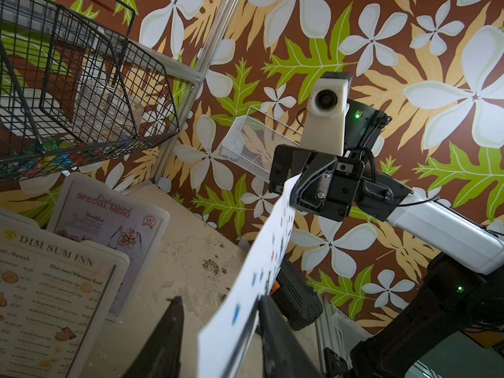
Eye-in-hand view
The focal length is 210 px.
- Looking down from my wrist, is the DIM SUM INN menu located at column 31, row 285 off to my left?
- yes
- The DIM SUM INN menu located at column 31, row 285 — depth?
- roughly 9.7 in
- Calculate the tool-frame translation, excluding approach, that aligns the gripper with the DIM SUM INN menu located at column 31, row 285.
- left by 8.8 in, down by 4.7 in
